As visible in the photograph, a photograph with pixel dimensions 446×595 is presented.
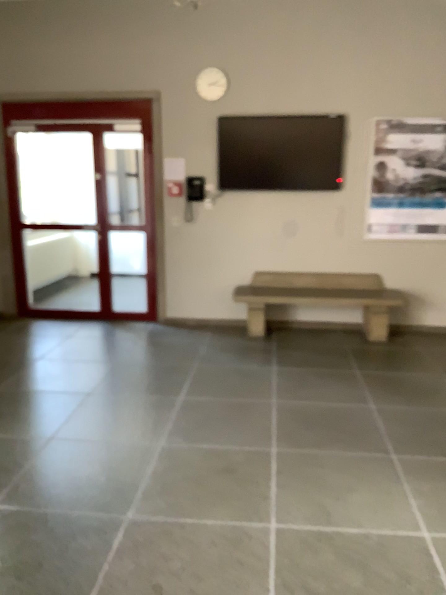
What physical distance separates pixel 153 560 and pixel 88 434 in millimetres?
1173

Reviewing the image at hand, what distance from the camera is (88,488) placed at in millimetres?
2576

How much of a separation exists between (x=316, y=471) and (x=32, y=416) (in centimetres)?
189

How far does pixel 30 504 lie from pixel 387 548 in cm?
168

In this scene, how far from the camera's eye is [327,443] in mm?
3006

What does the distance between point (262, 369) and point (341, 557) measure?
218 cm

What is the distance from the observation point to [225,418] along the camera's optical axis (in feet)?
10.9

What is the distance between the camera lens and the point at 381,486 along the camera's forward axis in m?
2.60

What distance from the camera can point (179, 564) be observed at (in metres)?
2.06

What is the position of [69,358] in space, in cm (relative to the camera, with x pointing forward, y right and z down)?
(446, -136, 60)

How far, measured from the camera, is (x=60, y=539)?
7.28ft

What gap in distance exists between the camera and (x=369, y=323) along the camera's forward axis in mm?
4914

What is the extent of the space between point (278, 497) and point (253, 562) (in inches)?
18.3

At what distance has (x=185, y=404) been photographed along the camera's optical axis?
11.6ft

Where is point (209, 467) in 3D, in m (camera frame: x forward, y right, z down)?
(2.77, -0.07, 0.97)

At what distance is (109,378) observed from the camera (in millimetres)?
4000

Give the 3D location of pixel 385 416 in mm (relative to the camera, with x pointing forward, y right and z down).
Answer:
(3355, 1097, 839)
